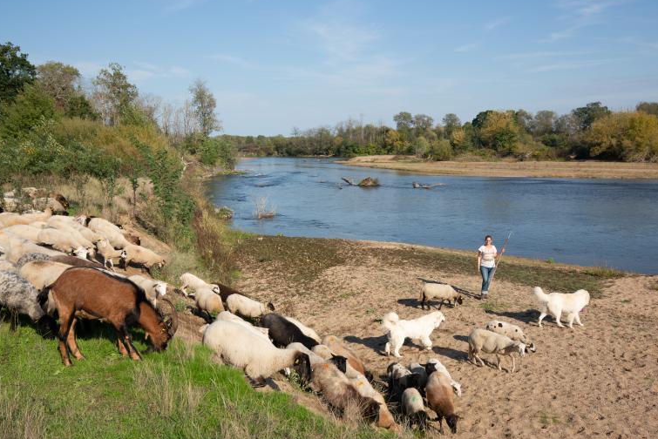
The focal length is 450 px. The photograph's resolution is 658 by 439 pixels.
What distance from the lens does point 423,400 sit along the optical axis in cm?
733

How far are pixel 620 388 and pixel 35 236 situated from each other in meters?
13.3

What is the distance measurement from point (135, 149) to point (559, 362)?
80.1ft

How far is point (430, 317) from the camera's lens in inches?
395

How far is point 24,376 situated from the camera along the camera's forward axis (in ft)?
17.6

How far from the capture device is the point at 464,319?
38.6ft

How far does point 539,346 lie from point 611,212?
94.4 ft

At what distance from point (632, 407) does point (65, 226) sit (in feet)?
44.0

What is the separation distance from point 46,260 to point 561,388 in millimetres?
9382

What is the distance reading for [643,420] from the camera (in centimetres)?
694

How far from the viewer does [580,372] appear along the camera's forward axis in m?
8.61

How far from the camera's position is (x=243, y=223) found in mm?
30976

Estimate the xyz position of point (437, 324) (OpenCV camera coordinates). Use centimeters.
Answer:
(242, 233, 1004)

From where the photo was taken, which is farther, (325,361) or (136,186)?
(136,186)

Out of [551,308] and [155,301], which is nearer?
[155,301]

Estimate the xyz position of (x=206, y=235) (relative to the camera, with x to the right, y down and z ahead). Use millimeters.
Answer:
(-5130, 683, 19002)

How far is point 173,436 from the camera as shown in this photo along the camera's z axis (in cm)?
467

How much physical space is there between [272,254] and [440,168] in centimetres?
6110

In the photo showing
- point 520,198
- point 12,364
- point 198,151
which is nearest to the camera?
point 12,364

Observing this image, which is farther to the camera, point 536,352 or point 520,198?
point 520,198

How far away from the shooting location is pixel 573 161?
71.1 metres

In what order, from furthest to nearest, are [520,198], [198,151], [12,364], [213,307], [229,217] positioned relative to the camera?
[198,151] → [520,198] → [229,217] → [213,307] → [12,364]

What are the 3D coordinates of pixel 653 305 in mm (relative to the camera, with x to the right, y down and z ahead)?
(9189, 2438, 12872)
